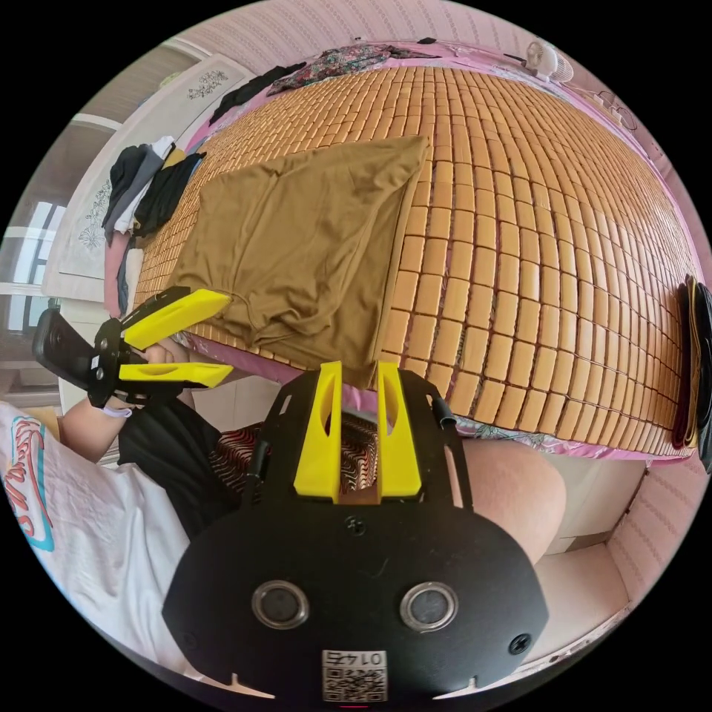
Prompt: How far into the scene is point 330,225, counting from the camera?
(A) 229mm
(B) 90mm
(C) 365mm
(D) 144mm
Response: (A) 229mm

Prompt: Tell me if point 288,223 is beyond 200mm from the camera.
(A) Yes
(B) No
Response: (A) Yes

Prompt: Nearer to camera: point 387,188, or point 205,242?
(A) point 387,188
(B) point 205,242
Response: (A) point 387,188

Prompt: Check whether the distance from the camera to point 476,339 exceeds 100mm.
(A) Yes
(B) No
Response: (A) Yes

